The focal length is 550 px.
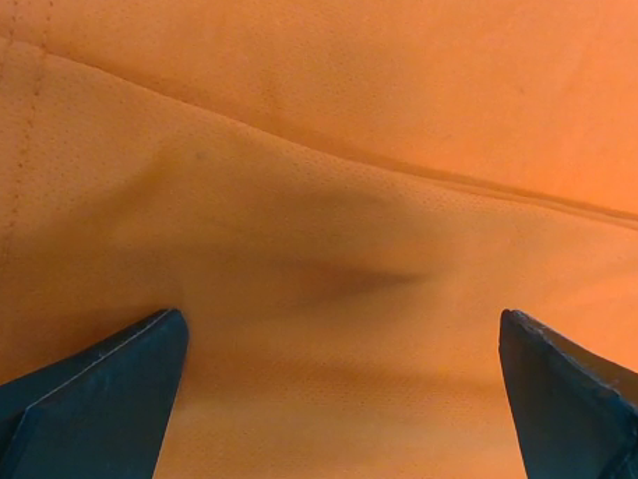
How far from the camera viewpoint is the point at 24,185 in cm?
13.3

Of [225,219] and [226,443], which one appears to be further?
[226,443]

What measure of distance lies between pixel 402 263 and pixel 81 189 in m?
0.091

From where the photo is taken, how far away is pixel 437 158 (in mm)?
163

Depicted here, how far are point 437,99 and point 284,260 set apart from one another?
0.213 feet

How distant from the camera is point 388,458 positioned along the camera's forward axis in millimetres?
192

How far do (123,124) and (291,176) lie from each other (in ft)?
0.142

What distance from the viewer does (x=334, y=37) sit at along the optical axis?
144 millimetres

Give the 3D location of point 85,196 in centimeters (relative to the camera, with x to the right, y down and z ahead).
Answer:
(-5.6, -1.1, 13.7)

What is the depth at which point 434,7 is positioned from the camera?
0.149 metres

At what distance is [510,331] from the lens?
135mm

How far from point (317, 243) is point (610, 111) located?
0.112m

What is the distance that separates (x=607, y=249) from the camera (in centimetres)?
18.9

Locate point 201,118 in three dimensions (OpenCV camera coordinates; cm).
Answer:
(-2.9, -3.1, 14.0)

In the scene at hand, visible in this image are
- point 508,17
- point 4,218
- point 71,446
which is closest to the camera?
point 71,446

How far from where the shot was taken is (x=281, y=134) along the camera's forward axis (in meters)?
0.147

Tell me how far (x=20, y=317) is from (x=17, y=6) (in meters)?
0.074

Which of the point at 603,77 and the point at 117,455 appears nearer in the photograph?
the point at 117,455

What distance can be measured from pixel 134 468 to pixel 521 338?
91mm

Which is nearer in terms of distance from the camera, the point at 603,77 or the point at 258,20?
the point at 258,20

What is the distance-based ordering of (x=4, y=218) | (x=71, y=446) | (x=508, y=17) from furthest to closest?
(x=508, y=17), (x=4, y=218), (x=71, y=446)

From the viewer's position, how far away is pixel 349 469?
189mm

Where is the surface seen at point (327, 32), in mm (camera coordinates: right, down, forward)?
(2, -55, 144)
